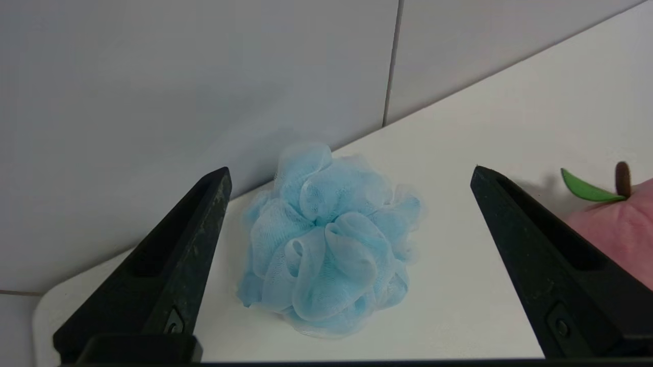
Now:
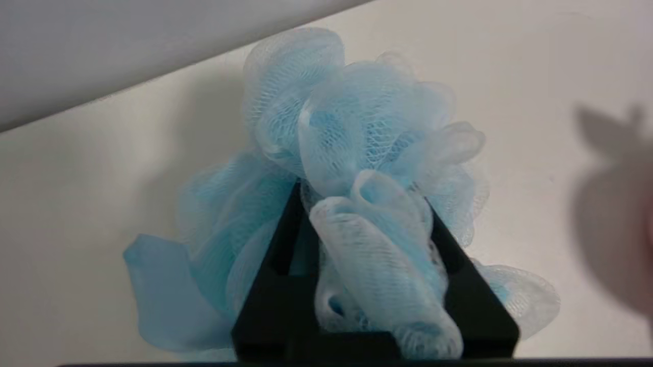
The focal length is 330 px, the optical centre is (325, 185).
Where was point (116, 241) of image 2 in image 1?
[240, 275]
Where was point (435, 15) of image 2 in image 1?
[410, 137]
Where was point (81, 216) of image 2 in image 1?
[224, 262]
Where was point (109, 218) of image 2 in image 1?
[237, 262]
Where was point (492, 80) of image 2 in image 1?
[450, 170]
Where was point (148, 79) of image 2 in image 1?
[255, 190]
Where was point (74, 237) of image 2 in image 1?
[221, 273]
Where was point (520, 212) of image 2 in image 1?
[475, 250]
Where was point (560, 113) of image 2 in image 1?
hidden
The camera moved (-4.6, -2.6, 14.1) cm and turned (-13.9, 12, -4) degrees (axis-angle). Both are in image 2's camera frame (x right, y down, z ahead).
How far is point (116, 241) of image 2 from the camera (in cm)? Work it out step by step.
Match in image 1: (240, 275)
Lens distortion: small
With the camera's turn undone = (240, 275) rotated by (13.9, -12, 4) degrees = (161, 188)
Disparity in y = 188 − 241 = -53 px
Pixels from centre = 188 − 185 = 3 px
Depth = (focal length × move down − pixels from centre × move ahead) ÷ disparity = (330 × (-2.6) − 3 × 14.1) ÷ (-53) = (-858 − 42.3) ÷ (-53) = -900.3 ÷ (-53) = 17.0 cm
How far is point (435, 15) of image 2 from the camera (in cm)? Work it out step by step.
Match in image 1: (410, 137)
Lens distortion: small
With the camera's turn undone = (410, 137) rotated by (13.9, -12, 4) degrees = (348, 57)
Disparity in x = 348 − 435 = -87 px
Pixels from centre = 348 − 325 = 23 px
Depth = (focal length × move right − pixels from centre × move ahead) ÷ disparity = (330 × (-4.6) − 23 × 14.1) ÷ (-87) = (-1518 − 324.3) ÷ (-87) = -1842.3 ÷ (-87) = 21.2 cm
